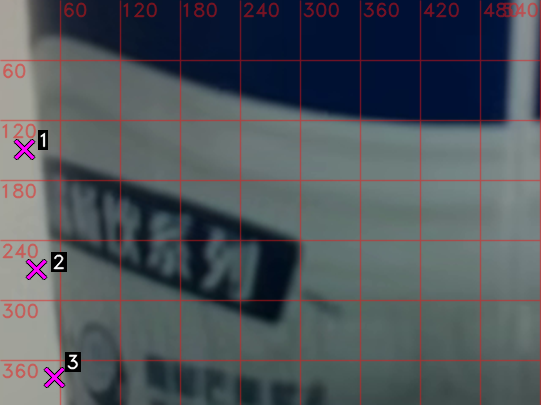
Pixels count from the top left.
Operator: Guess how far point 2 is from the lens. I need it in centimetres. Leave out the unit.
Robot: 32.3
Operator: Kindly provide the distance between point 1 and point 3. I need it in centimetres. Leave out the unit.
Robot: 7.2
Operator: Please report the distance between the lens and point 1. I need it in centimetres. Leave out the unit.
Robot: 33.1
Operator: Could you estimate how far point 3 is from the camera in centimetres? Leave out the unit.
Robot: 31.6
